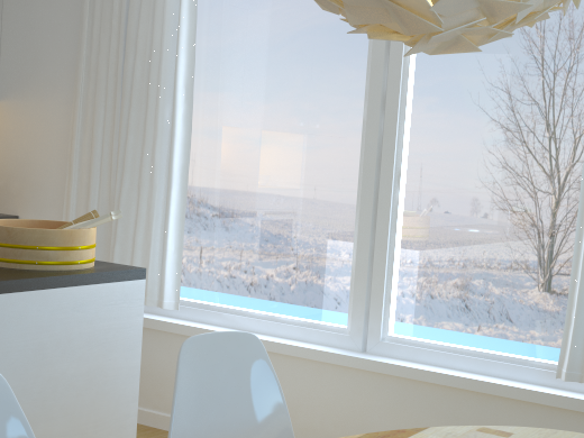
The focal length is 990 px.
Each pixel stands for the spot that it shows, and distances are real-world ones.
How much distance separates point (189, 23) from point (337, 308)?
1520 millimetres

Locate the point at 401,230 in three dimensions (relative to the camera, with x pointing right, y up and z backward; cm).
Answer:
(48, -5, -431)

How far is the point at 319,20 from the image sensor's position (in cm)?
452

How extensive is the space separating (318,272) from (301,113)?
730 millimetres

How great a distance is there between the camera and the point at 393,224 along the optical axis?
4.31m

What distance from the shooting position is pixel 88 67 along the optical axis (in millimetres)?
5092

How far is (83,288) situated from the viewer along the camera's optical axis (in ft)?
11.1

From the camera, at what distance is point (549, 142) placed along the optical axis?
3932 millimetres

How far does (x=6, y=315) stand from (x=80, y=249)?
424 millimetres

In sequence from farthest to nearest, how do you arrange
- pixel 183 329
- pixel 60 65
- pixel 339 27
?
pixel 60 65 → pixel 183 329 → pixel 339 27

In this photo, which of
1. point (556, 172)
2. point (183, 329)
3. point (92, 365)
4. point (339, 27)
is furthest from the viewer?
point (183, 329)

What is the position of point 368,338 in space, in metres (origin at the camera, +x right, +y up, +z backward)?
(0.34, -0.53, -4.37)

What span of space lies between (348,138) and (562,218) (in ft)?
3.44

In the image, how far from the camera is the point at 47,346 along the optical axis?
3.27m

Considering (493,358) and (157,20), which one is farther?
(157,20)

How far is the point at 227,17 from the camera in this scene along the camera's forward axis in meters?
4.80

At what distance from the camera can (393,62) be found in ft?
14.0

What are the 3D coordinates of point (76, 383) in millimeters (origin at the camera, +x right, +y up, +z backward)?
(-714, -550, -3390)

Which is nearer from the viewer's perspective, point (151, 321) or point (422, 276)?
point (422, 276)

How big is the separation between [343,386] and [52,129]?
212 centimetres

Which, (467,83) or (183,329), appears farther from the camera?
(183,329)

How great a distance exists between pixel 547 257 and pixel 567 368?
48cm

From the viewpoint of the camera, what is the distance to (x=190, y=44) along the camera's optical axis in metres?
4.77
